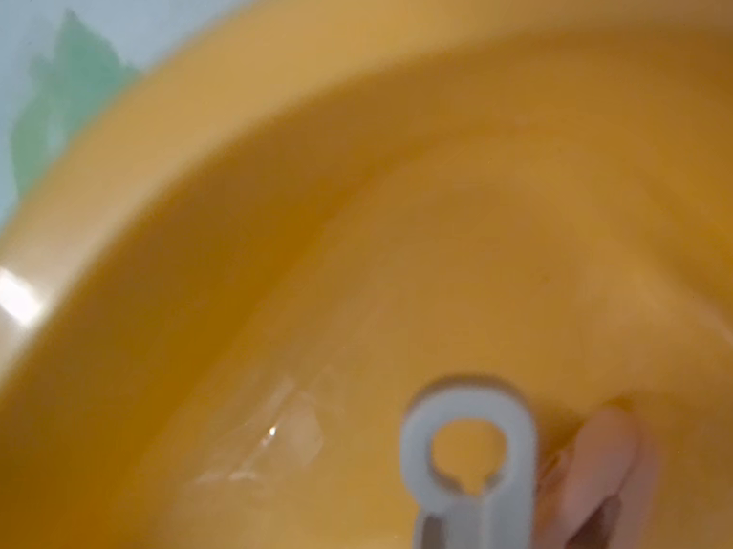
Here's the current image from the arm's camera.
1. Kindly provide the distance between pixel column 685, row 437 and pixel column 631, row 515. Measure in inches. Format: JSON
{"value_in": 0.6}
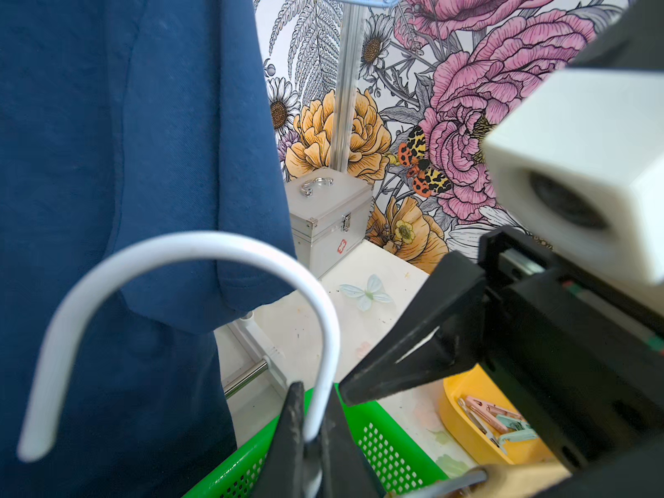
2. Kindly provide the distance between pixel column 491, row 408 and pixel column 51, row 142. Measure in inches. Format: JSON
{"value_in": 22.9}
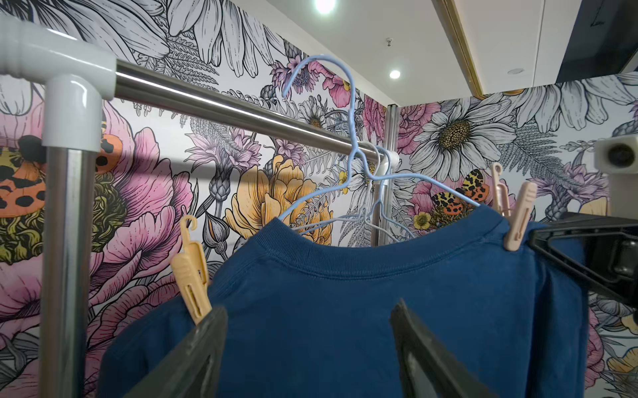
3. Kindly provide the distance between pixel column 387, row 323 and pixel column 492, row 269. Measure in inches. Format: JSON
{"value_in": 4.3}
